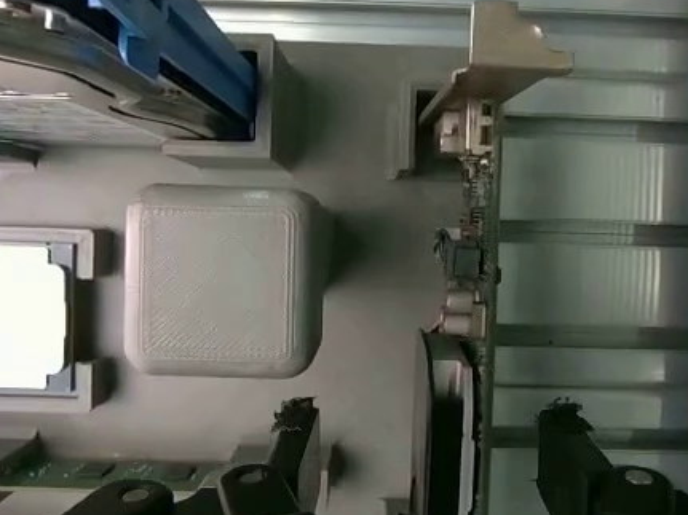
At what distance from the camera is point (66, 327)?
0.736 feet

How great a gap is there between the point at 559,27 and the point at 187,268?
18.9 cm

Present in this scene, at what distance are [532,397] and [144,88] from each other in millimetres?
177

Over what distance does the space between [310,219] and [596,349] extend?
0.175 meters

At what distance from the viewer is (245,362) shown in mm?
94

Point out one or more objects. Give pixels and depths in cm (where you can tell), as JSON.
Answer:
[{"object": "green memory stick", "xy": [107, 472]}, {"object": "gpu", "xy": [457, 345], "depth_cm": 16.5}, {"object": "processor chip", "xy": [7, 314], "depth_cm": 22.4}, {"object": "grey square block", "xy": [224, 279], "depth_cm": 9.3}]

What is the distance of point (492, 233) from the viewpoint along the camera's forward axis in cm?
15.6

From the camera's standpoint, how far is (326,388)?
0.234 metres

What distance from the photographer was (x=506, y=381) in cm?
23.6

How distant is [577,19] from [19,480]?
0.253 m

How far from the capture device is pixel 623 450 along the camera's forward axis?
0.232m

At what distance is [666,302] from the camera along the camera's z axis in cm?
22.8

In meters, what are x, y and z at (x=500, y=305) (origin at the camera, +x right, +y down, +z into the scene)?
(0.059, 0.018, 0.234)

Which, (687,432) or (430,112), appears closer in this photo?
(430,112)

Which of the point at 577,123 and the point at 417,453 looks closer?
the point at 417,453

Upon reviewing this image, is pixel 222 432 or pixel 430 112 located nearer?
pixel 430 112

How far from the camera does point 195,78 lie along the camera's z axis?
0.142 m

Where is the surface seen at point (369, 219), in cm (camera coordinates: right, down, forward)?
(1.0, -1.4, 23.0)
